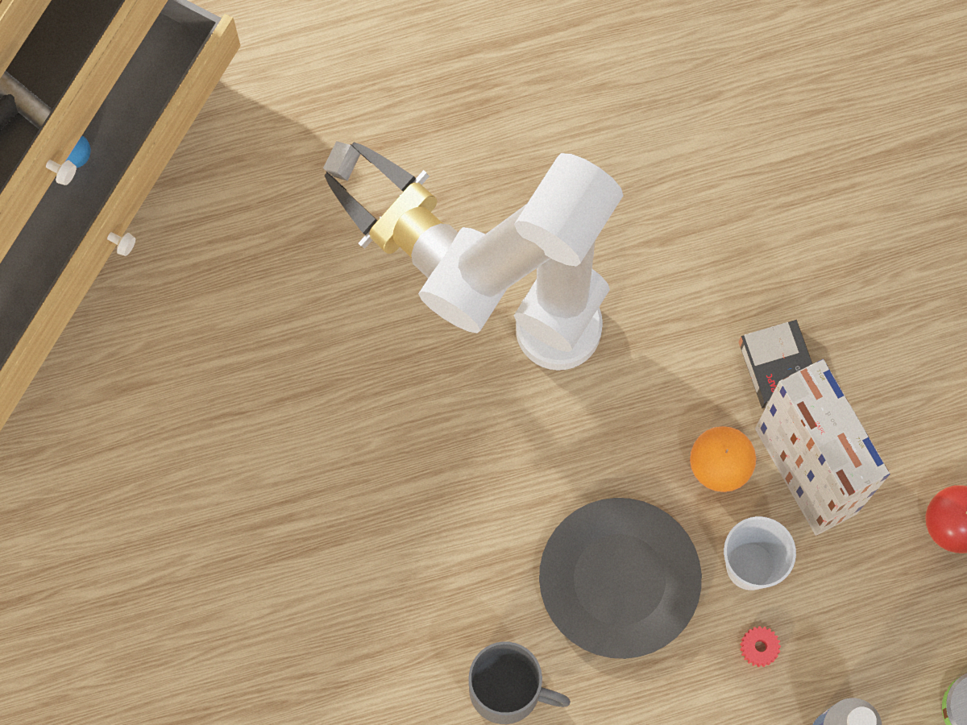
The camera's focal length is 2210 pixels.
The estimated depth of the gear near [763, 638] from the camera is 2.59 m.
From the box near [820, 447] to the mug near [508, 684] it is 0.47 m.
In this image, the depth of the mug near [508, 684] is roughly 2.59 m.
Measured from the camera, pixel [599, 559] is 2.63 m away.
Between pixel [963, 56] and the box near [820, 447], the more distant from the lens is pixel [963, 56].
